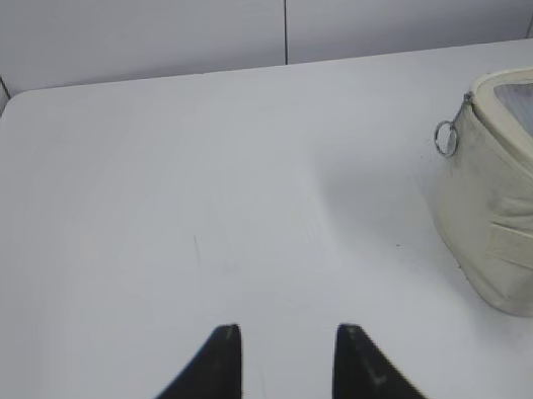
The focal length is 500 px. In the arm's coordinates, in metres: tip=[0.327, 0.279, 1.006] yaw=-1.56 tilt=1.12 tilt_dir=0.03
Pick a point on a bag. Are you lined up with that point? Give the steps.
Bag: pixel (518, 223)
Going straight down, the gripper lands: below the picture
Error right in the picture ≈ 0.156 m
Error up in the picture ≈ 0.181 m
Picture right, in the arm's axes = (cos(yaw), sin(yaw)) = (cos(-1.56), sin(-1.56)) = (0.011, -1.000)
Picture up, in the arm's axes = (-sin(yaw), cos(yaw)) = (1.000, 0.011)
Move = error right * picture right + error up * picture up = 0.156 * (0.011, -1.000) + 0.181 * (1.000, 0.011) = (0.183, -0.154) m
Target = tip + move = (0.327, 0.279) + (0.183, -0.154) = (0.510, 0.125) m
Distance to move = sqrt(0.183^2 + (-0.154)^2) = 0.239 m
Lined up (within 0.02 m)? 0.239 >= 0.02, so no
